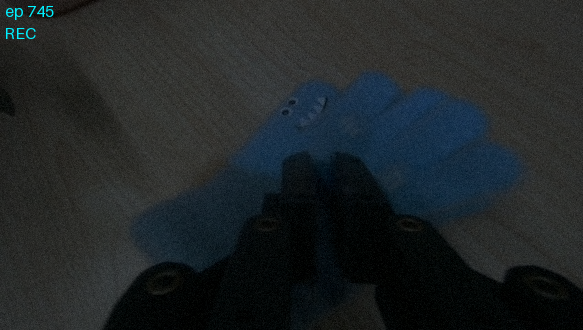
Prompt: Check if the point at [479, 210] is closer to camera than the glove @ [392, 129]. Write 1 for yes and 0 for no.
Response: 0

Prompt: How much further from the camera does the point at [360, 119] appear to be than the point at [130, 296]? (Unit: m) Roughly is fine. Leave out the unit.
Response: 0.05

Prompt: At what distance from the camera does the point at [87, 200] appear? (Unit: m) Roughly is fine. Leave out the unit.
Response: 0.13

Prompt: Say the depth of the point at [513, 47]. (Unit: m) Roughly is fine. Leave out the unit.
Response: 0.16

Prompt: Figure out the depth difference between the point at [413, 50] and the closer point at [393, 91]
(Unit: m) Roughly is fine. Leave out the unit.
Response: 0.04

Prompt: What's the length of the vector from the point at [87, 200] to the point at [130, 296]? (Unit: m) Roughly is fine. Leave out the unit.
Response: 0.10

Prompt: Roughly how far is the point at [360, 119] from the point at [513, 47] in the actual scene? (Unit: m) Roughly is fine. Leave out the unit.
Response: 0.12

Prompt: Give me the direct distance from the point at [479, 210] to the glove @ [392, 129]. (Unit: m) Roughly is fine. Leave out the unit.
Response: 0.06

